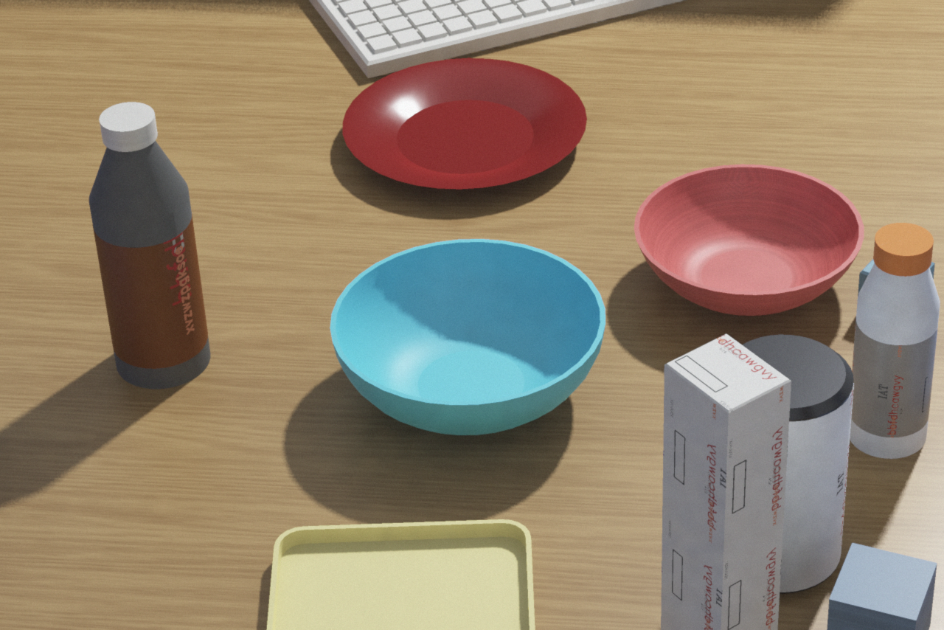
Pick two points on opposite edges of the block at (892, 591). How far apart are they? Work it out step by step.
True size ≈ 4.9 cm
Opposite edges: (834, 585), (933, 596)
Apparent size = √((933 − 834)² + (596 − 585)²) = 100 px
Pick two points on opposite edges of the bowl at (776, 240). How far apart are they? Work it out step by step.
True size ≈ 13.2 cm
Opposite edges: (636, 240), (862, 240)
Apparent size = 862 − 636 = 226 px
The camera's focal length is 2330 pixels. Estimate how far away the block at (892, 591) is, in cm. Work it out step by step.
Depth = focal length × true size ÷ apparent size = 2330 × 4.9 ÷ 100 = 114.2 cm
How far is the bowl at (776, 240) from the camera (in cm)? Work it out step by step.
Depth = focal length × true size ÷ apparent size = 2330 × 13.2 ÷ 226 = 136.1 cm
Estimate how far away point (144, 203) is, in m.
1.271
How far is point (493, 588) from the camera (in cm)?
119.5
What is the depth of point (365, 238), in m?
1.455
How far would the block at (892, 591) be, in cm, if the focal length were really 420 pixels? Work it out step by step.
Depth = focal length × true size ÷ apparent size = 420 × 4.9 ÷ 100 = 20.6 cm
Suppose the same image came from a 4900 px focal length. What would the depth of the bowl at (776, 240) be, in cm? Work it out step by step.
Depth = focal length × true size ÷ apparent size = 4900 × 13.2 ÷ 226 = 286.2 cm
